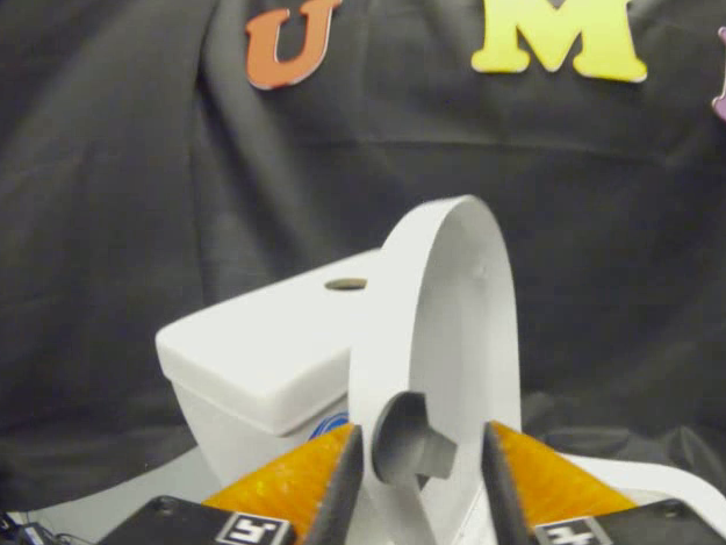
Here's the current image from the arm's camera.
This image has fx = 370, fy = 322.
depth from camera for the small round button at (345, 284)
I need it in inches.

Somewhere near 14.6 inches.

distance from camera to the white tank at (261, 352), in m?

That's 0.216 meters.

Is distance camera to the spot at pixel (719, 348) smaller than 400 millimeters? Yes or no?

no

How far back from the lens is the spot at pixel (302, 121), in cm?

Roughly 95.6 centimeters.

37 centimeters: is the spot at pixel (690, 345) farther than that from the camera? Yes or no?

yes

